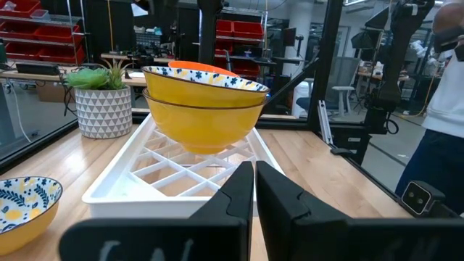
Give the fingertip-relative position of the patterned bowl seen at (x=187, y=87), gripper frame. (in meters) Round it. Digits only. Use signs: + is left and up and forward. (0.04, 0.03, 0.08)
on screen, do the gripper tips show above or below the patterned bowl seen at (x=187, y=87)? below
